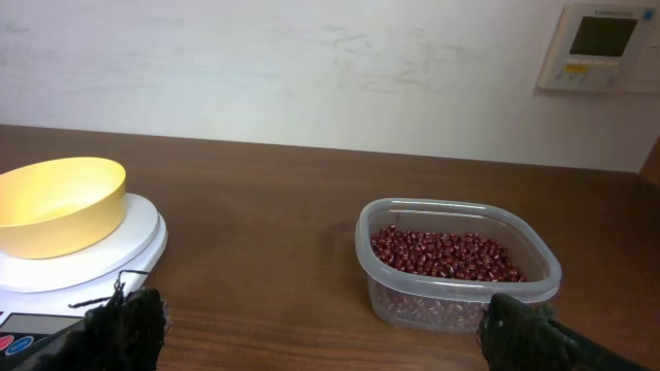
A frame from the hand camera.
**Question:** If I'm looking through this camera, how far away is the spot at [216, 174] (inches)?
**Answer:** 20.3in.

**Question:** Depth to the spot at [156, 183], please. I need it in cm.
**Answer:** 48.1cm.

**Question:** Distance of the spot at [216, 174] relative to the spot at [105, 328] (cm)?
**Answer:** 46.4cm.

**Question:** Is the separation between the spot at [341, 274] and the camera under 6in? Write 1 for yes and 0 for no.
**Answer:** 0

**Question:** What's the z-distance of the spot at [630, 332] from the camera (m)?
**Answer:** 0.301m.

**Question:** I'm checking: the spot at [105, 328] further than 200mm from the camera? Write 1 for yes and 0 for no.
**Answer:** 0

